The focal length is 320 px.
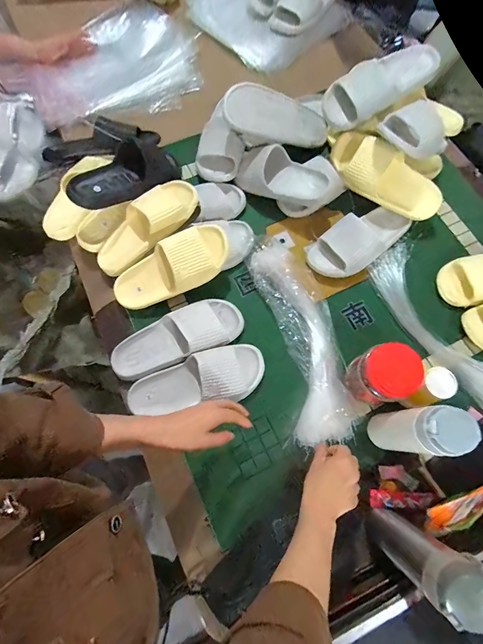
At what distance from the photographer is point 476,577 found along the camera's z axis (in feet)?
1.138

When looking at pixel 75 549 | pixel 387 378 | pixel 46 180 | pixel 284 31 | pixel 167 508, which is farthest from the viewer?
pixel 284 31

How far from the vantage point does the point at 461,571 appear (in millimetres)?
356

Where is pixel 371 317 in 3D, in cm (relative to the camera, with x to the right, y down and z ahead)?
(28.1, -1.0, 69.7)

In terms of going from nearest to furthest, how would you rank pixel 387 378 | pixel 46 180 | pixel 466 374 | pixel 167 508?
pixel 387 378 → pixel 167 508 → pixel 466 374 → pixel 46 180

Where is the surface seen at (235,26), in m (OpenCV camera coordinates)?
(-0.017, -0.892, 0.975)

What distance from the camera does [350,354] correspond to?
65.7 cm

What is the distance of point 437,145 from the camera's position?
0.663 metres

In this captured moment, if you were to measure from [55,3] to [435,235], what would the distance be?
1811 millimetres

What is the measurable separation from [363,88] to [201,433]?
779 millimetres

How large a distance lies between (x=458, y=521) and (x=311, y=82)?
50.65 inches

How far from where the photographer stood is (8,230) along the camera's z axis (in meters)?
1.022

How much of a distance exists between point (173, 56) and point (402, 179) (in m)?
0.772

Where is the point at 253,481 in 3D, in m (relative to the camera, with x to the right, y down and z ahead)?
(0.023, 0.298, 0.600)

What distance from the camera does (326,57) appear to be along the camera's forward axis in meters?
1.059

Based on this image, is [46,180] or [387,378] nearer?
[387,378]

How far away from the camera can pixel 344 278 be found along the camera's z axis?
71.4cm

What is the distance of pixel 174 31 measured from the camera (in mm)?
965

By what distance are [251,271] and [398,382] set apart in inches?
14.15

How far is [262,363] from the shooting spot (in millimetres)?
638

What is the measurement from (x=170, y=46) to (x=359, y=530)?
1311 millimetres

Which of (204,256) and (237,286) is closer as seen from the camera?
(204,256)

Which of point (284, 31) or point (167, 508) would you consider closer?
point (167, 508)
